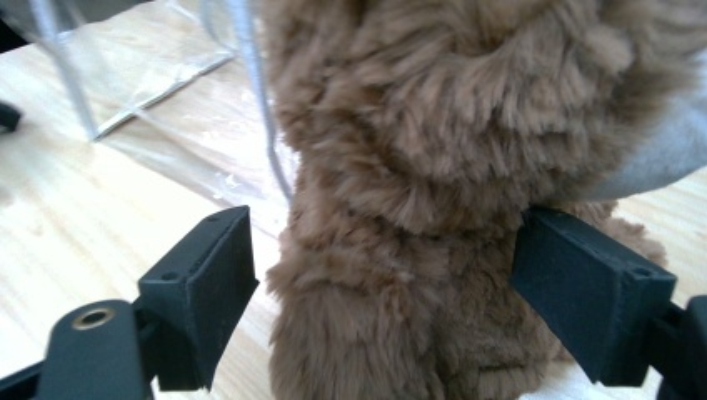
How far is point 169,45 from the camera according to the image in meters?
0.461

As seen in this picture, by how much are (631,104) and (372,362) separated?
0.255 ft

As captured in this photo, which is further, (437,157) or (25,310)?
(25,310)

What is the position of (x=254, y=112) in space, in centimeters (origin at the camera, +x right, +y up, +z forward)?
(-10.0, 8.8, 36.6)

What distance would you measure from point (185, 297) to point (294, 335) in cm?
3.1

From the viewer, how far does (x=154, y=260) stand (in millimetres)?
254

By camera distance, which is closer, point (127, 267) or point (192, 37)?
point (127, 267)

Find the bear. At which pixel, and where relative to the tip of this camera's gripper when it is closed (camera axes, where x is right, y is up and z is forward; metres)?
[401, 167], offset (0.001, 0.013, -0.035)

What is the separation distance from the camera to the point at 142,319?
65 millimetres

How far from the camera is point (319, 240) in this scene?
0.085 meters

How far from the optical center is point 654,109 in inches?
2.82

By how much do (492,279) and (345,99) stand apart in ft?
0.196

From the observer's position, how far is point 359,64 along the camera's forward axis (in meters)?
0.070

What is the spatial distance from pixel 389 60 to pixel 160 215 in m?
0.265

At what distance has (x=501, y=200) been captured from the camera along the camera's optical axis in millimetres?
80

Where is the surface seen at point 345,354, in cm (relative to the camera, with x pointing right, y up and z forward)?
(-0.2, -3.6, 8.5)

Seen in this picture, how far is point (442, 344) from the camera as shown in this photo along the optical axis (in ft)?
0.316

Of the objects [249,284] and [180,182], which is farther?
[180,182]
